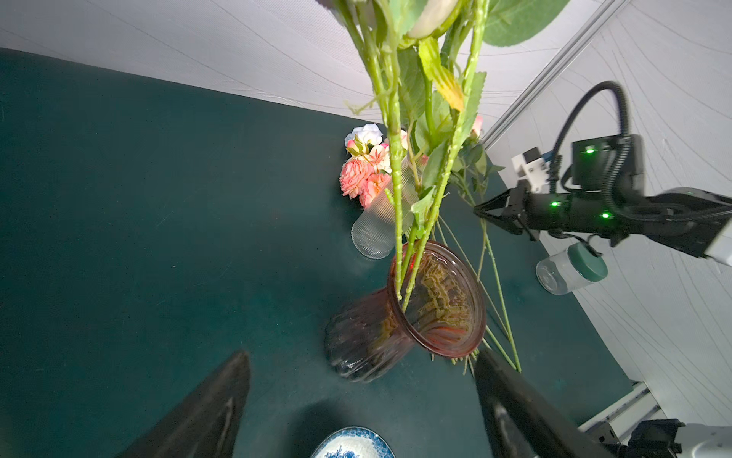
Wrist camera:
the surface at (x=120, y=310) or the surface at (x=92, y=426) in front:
The surface at (x=92, y=426).
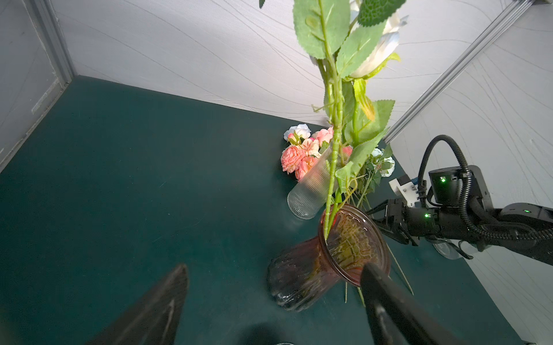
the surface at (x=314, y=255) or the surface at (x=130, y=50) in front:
The surface at (x=314, y=255).
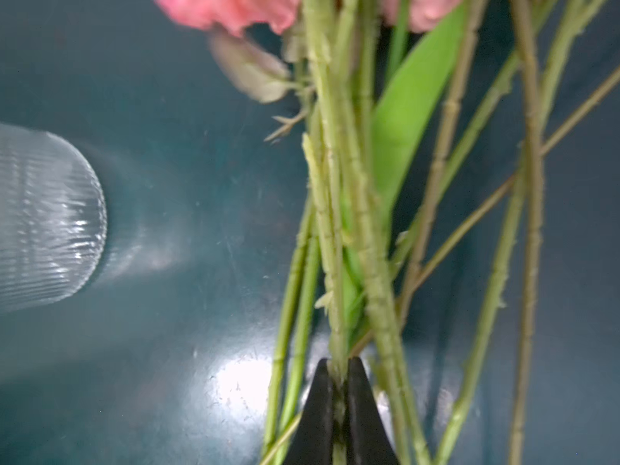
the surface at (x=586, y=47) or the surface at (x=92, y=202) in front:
The surface at (x=586, y=47).
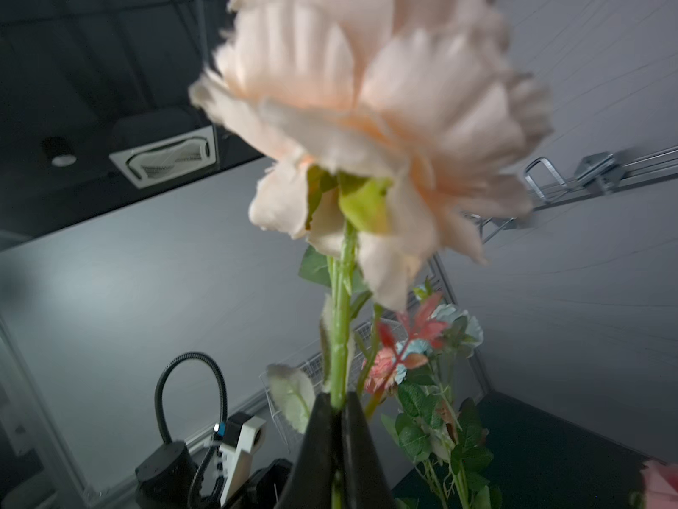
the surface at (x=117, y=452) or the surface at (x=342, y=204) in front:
The surface at (x=342, y=204).
